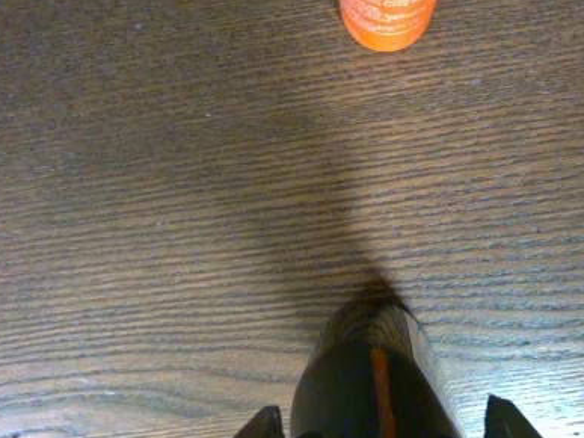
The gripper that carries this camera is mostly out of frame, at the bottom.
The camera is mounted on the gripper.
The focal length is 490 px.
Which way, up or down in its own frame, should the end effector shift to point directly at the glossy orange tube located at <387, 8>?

Up.

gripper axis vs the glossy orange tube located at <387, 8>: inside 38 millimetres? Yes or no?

No.

